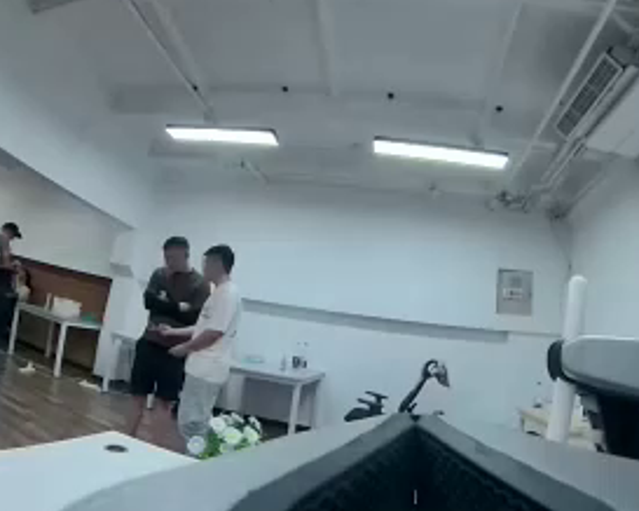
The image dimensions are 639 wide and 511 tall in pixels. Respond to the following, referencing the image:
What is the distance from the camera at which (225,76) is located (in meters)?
3.598

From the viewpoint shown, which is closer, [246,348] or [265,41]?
[265,41]

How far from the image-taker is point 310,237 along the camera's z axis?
4759 millimetres

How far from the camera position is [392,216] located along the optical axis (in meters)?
4.558

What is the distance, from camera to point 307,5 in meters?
2.577

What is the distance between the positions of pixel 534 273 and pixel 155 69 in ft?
16.831

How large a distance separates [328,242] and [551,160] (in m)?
2.942

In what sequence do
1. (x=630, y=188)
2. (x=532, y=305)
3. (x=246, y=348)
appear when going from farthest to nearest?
1. (x=246, y=348)
2. (x=532, y=305)
3. (x=630, y=188)

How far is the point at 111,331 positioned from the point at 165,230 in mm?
1693

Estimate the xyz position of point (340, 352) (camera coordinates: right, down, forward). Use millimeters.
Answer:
(236, 1216, 4370)

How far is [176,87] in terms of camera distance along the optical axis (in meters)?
3.889

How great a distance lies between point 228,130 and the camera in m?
3.472

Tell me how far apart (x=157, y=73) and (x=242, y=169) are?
1677 millimetres

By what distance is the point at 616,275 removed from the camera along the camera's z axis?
2669 millimetres

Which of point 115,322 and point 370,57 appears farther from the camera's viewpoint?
point 115,322

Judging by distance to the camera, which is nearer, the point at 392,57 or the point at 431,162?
the point at 392,57

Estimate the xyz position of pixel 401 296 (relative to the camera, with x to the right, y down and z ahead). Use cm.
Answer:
(100.2, 51.9, 429.6)

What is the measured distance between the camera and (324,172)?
180.81 inches

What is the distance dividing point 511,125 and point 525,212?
145.6 cm

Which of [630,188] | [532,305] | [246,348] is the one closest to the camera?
[630,188]

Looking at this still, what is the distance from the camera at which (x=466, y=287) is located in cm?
411.7

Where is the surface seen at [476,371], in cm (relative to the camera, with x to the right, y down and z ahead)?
(184.7, 144.6, 388.6)

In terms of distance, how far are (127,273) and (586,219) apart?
6.399 meters
